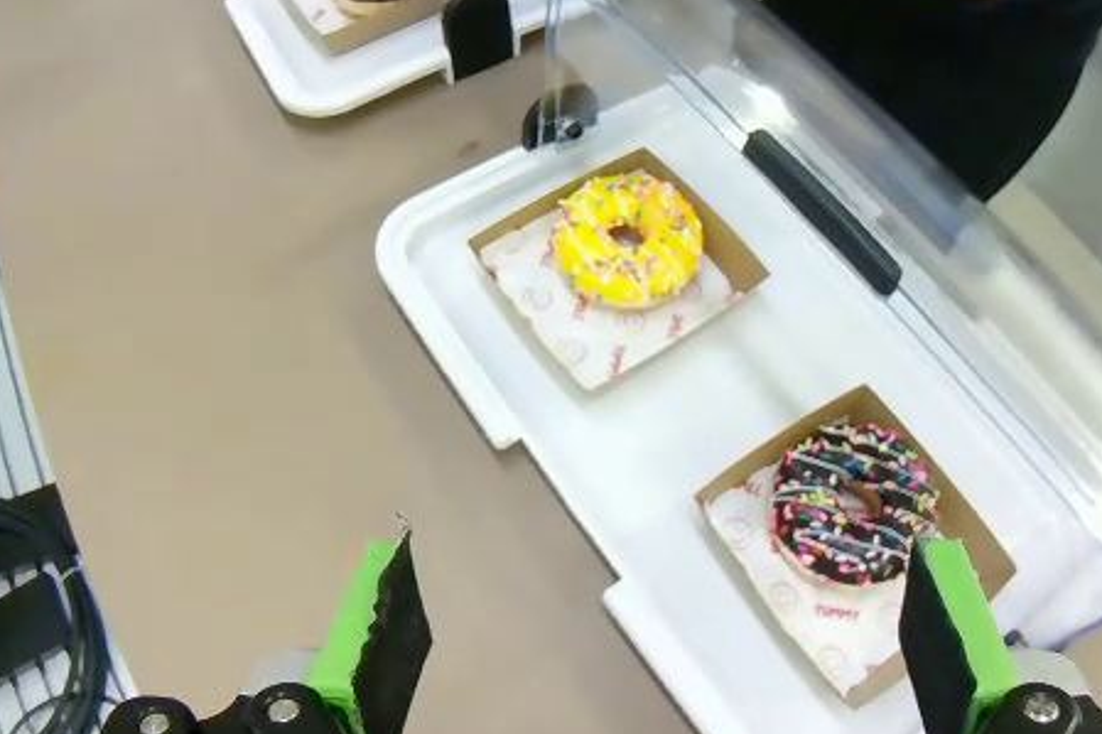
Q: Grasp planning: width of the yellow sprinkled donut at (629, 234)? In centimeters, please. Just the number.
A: 9
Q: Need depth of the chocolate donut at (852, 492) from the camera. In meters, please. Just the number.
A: 0.48
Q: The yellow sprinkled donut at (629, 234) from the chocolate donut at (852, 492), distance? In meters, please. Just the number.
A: 0.21
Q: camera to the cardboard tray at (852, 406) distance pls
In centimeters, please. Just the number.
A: 52
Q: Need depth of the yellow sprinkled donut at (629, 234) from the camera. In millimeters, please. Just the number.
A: 569
